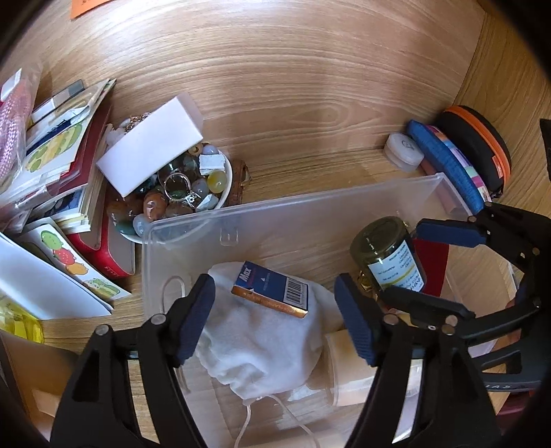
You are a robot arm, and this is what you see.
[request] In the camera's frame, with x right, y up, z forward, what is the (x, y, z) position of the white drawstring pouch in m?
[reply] (-0.007, -0.066, 0.097)
